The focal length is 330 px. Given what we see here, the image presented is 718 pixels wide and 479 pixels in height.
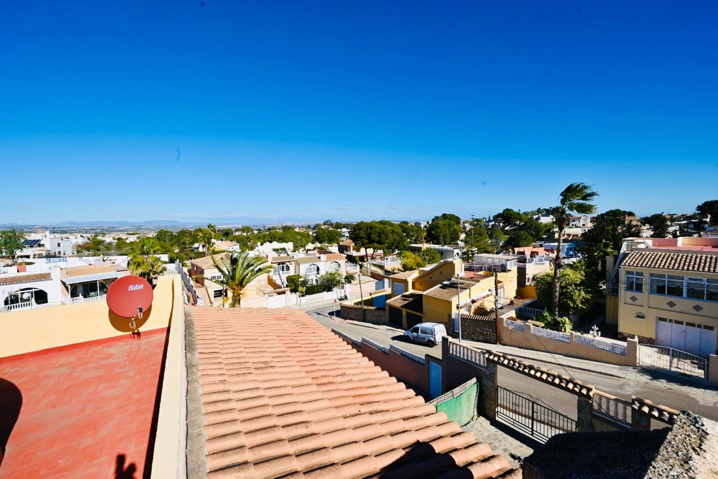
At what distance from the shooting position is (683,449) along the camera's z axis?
2.32 m

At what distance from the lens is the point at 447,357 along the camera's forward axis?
1267cm

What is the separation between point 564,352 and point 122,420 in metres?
20.2

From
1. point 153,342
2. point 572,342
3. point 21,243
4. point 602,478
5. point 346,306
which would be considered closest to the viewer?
point 602,478

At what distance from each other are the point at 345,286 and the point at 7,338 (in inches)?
1322

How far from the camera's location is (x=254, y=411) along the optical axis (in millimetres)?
4559

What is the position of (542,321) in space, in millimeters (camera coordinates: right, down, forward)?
(11543, 5155, 20859)

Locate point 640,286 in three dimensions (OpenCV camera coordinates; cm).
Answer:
(1578, 263, 1862)

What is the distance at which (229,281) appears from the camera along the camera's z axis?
19.8 m

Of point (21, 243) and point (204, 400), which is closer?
point (204, 400)

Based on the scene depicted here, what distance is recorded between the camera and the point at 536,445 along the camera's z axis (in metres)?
9.72

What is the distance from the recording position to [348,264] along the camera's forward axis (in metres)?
54.3

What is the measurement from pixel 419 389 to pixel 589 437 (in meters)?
10.6

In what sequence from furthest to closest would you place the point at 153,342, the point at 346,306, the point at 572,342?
the point at 346,306
the point at 572,342
the point at 153,342

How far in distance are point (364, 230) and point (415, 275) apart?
116ft

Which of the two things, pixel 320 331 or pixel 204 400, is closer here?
pixel 204 400

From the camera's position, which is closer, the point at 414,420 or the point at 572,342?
the point at 414,420

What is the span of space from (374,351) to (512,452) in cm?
787

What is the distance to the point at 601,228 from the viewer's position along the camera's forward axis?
36469 millimetres

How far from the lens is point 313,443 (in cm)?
397

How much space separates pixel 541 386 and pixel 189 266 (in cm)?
4899

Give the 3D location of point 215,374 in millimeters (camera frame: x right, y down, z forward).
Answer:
(-2437, 2297, 5645)

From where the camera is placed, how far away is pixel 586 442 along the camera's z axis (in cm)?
411
